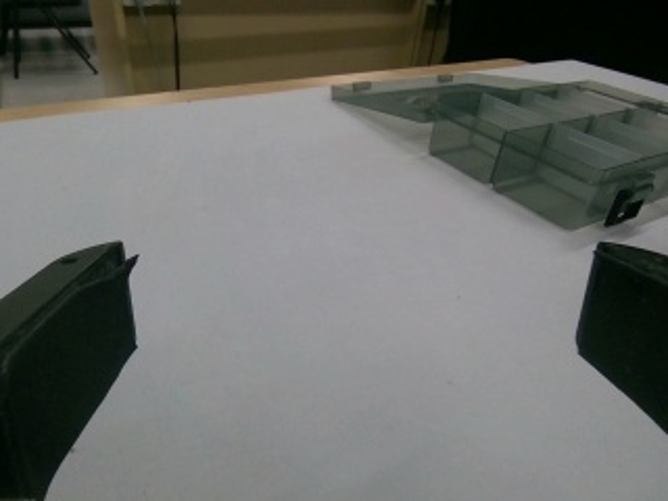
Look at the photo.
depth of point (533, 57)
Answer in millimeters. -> Around 1120mm.
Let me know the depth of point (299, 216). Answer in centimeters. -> Roughly 27cm.
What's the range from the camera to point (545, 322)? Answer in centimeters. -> Somewhere near 21cm.
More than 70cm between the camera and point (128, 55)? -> Yes
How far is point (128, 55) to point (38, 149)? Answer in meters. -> Roughly 1.25m in a straight line.
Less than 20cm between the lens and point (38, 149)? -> No
